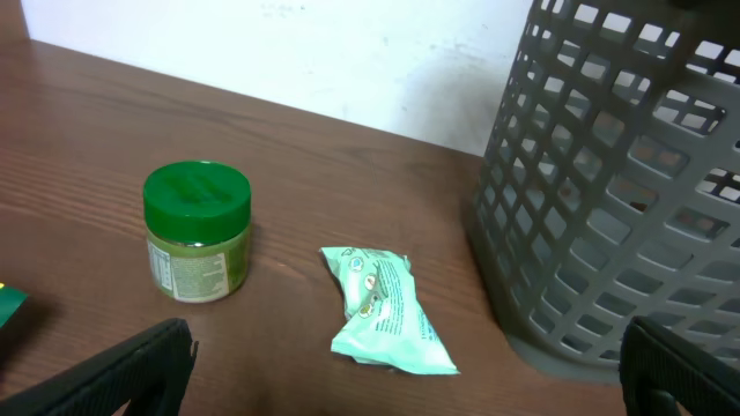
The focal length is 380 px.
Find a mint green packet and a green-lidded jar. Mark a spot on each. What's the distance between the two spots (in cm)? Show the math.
Mint green packet: pixel (386, 335), depth ≈ 24.0 cm
Green-lidded jar: pixel (197, 190), depth ≈ 24.4 cm
Offset across the image ≈ 15.5 cm
Depth offset = 24.4 - 24.0 = 0.4 cm
Distance = √(offset across the image² + depth offset²) = √(15.5² + 0.4²) = 15.5 cm
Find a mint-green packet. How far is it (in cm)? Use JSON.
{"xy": [12, 296], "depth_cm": 19.7}
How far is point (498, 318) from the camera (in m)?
0.325
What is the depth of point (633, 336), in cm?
7.9
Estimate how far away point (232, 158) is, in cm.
43.8
